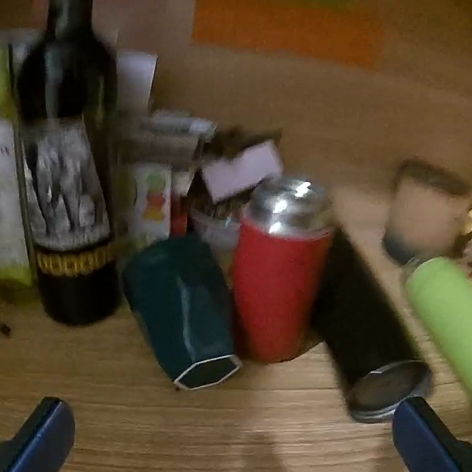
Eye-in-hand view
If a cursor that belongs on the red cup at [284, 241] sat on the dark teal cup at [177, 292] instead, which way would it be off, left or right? left
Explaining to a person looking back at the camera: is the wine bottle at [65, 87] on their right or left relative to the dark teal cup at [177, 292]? right
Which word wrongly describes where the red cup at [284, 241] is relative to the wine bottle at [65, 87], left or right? left
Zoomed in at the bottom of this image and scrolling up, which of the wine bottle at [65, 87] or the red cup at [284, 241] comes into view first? the red cup
